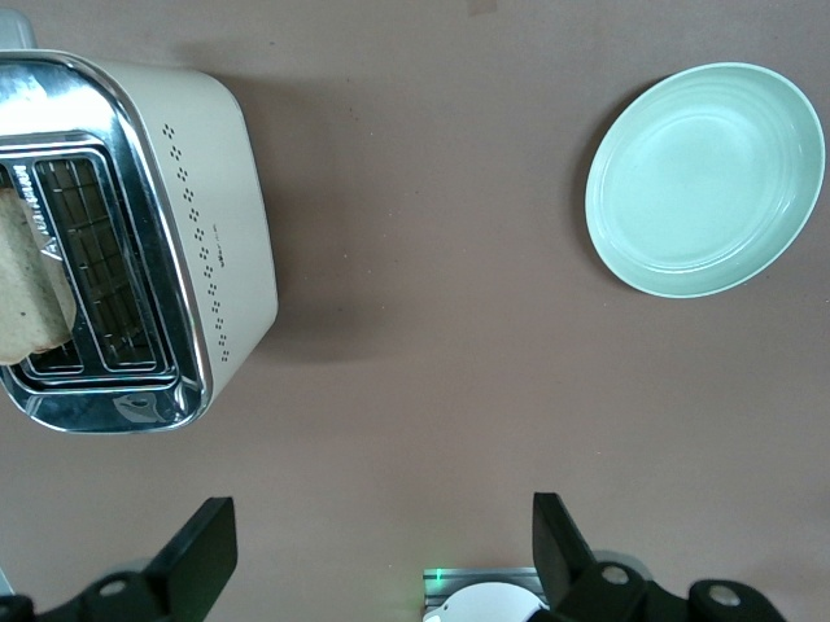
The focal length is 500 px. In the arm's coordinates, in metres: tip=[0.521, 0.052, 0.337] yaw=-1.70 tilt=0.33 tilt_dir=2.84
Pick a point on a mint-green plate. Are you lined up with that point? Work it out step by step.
Mint-green plate: at (707, 171)
Where the gripper would land: (428, 236)
Offset right in the picture ~ 0.250 m
Offset up in the picture ~ 0.059 m
Picture right, in the arm's axes = (cos(yaw), sin(yaw)) = (cos(-1.70), sin(-1.70)) = (-0.129, -0.992)
Picture up, in the arm's axes = (-sin(yaw), cos(yaw)) = (0.992, -0.129)
Move = offset right * picture right + offset up * picture up = 0.250 * (-0.129, -0.992) + 0.059 * (0.992, -0.129) = (0.026, -0.256) m
New position = tip + move = (0.521, 0.052) + (0.026, -0.256) = (0.547, -0.204) m
Length of the move = sqrt(0.026**2 + (-0.256)**2) = 0.257 m
Lined up (within 0.02 m)? 0.257 >= 0.02, so no
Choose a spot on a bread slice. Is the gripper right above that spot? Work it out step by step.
Bread slice: at (35, 292)
Where the gripper would land: (428, 236)
Offset right in the picture ~ -0.248 m
Offset up in the picture ~ 0.012 m (as if seen from straight overhead; perspective puts the point's pixel below the landing spot)
Picture right, in the arm's axes = (cos(yaw), sin(yaw)) = (cos(-1.70), sin(-1.70)) = (-0.129, -0.992)
Picture up, in the arm's axes = (-sin(yaw), cos(yaw)) = (0.992, -0.129)
Move = offset right * picture right + offset up * picture up = -0.248 * (-0.129, -0.992) + 0.012 * (0.992, -0.129) = (0.044, 0.244) m
New position = tip + move = (0.521, 0.052) + (0.044, 0.244) = (0.565, 0.296) m
Length of the move = sqrt(0.044**2 + 0.244**2) = 0.248 m
Lined up (within 0.02 m)? 0.248 >= 0.02, so no
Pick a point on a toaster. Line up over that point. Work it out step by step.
Toaster: at (127, 158)
Where the gripper would land: (428, 236)
Offset right in the picture ~ -0.165 m
Offset up in the picture ~ 0.093 m
Picture right, in the arm's axes = (cos(yaw), sin(yaw)) = (cos(-1.70), sin(-1.70)) = (-0.129, -0.992)
Picture up, in the arm's axes = (-sin(yaw), cos(yaw)) = (0.992, -0.129)
Move = offset right * picture right + offset up * picture up = -0.165 * (-0.129, -0.992) + 0.093 * (0.992, -0.129) = (0.114, 0.152) m
New position = tip + move = (0.521, 0.052) + (0.114, 0.152) = (0.635, 0.204) m
Length of the move = sqrt(0.114**2 + 0.152**2) = 0.190 m
Already lined up (within 0.02 m)? 0.190 >= 0.02, so no
